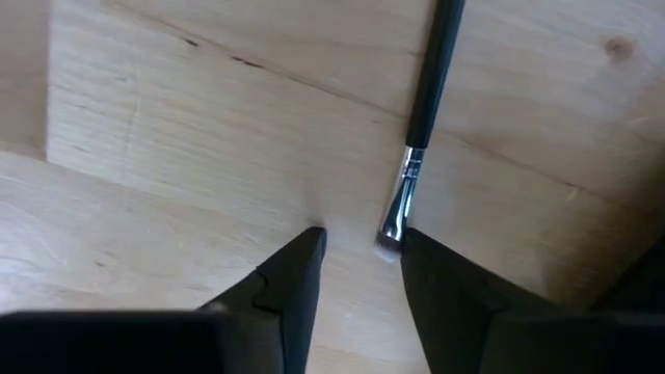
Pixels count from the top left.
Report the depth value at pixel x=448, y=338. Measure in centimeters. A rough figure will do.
about 7 centimeters
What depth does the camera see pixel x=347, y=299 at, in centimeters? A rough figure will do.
about 12 centimeters
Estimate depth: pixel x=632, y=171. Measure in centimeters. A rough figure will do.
about 10 centimeters
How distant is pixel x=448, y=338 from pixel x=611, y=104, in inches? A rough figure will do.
about 3 inches
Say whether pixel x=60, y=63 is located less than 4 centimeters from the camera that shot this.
no
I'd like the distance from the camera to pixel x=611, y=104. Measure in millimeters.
about 90 millimeters
